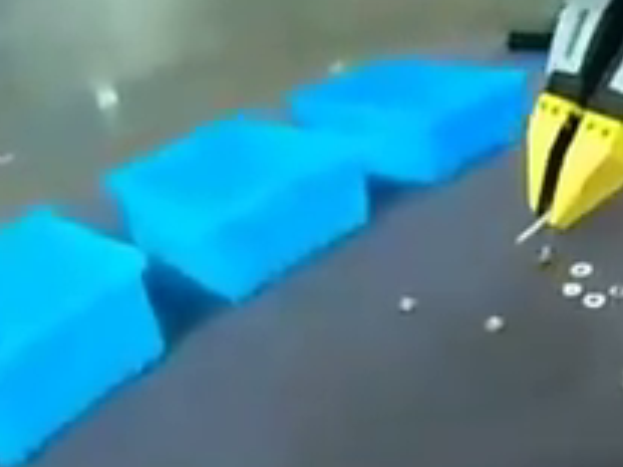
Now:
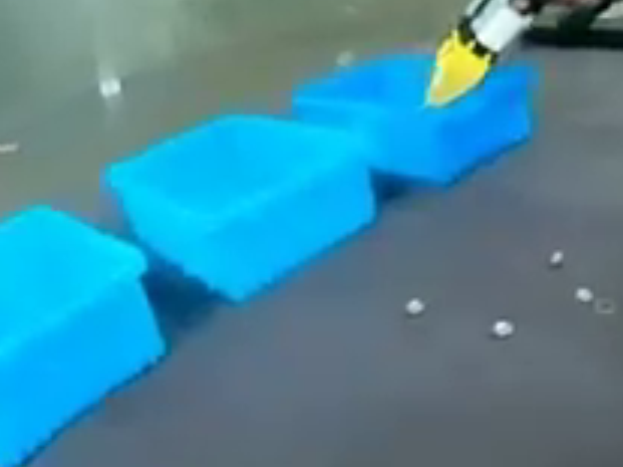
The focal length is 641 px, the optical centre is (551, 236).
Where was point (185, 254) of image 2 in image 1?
[182, 256]
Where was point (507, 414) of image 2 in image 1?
[497, 404]
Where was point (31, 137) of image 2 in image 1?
[30, 146]
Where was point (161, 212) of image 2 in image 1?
[159, 215]
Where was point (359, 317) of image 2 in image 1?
[354, 315]
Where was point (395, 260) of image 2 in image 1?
[389, 259]
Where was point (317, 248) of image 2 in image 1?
[313, 250]
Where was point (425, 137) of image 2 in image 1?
[418, 139]
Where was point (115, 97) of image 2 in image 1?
[112, 106]
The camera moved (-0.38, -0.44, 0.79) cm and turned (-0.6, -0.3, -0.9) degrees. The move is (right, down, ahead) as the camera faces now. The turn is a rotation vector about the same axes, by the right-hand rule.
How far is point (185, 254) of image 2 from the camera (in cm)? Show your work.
In image 1: (182, 256)
Lens distortion: too large to triangulate
Estimated depth ~ 30.7 cm
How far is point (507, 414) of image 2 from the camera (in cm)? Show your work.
In image 1: (497, 404)
Lens distortion: small
With the camera's turn undone = (497, 404) rotated by (0.6, 0.3, 0.9) degrees = (498, 396)
Parallax in y = 396 - 414 = -18 px
Pixels from centre = 396 - 236 = 160 px
Depth = (focal length * move down - pixels from centre * move ahead) / parallax = (641 * (-0.44) - 160 * 0.79) / (-18) = (-282.04 - 126.4) / (-18) = -408.44 / (-18) = 22.7 cm
